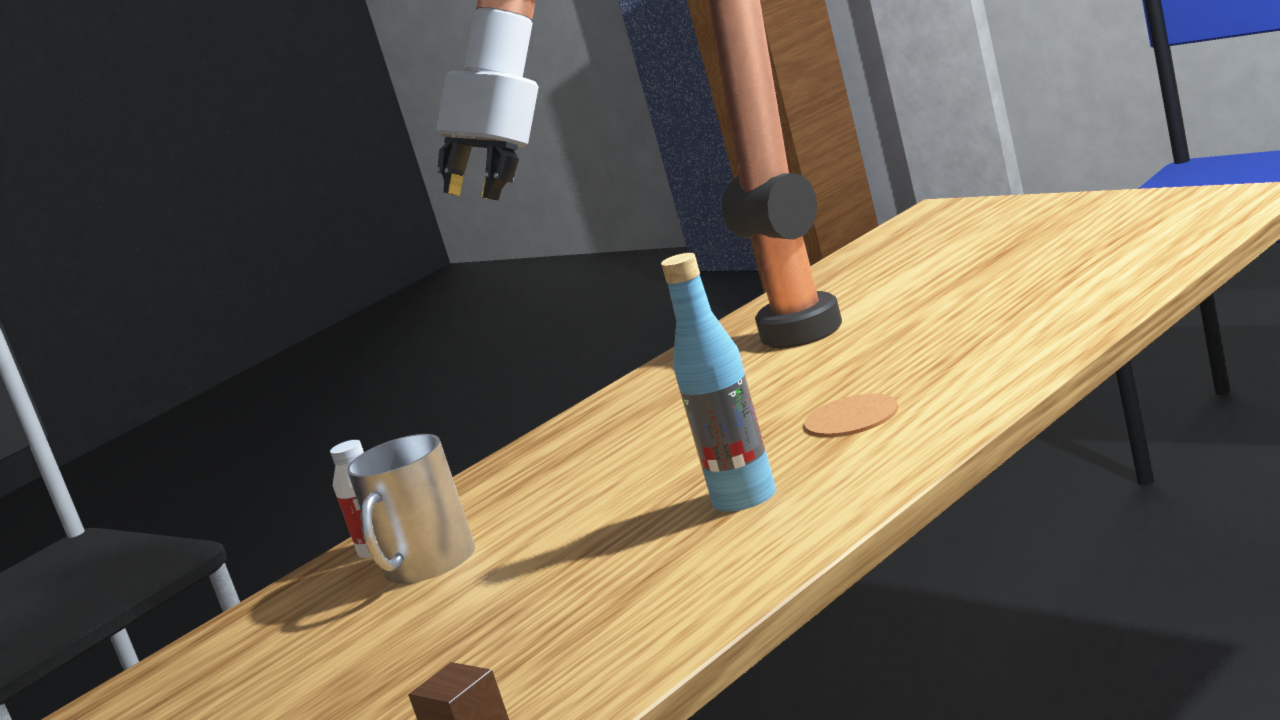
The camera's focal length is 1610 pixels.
> Can you tell me which is farther away, the spot at column 28, row 333 or the mug @ column 410, row 509?
Farther: the spot at column 28, row 333
> Can you tell me which is farther away, the spot at column 752, row 287 or the spot at column 501, row 4?
Farther: the spot at column 752, row 287
> Can you tell me which is farther away, the coaster @ column 851, row 415 or the spot at column 765, row 308?
Farther: the spot at column 765, row 308
> Can you tell me which is farther away, the spot at column 166, row 636 or the bottle @ column 716, row 395?
Farther: the spot at column 166, row 636
> Can you tell me which is farther away, the spot at column 467, row 526 or the spot at column 1003, row 131?
Farther: the spot at column 1003, row 131
